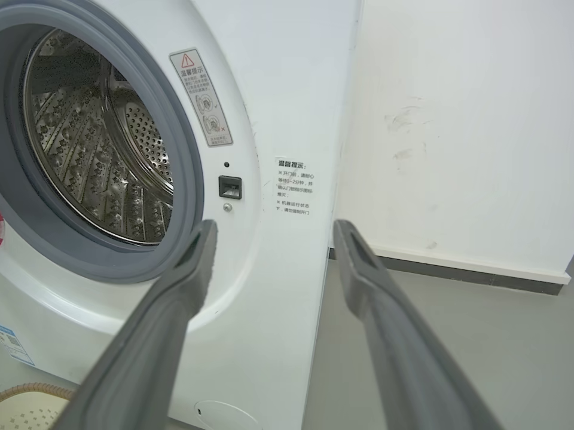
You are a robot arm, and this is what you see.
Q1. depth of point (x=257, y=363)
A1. Its depth is about 37.2 centimetres.

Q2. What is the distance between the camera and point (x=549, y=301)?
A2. Point (x=549, y=301) sits about 86.1 centimetres away.

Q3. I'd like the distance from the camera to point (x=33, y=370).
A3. It's 58.3 centimetres away.

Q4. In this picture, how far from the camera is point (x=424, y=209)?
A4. Its depth is about 86.2 centimetres.

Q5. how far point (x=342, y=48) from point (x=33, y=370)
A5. roughly 82.6 centimetres

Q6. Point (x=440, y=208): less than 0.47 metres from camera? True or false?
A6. false

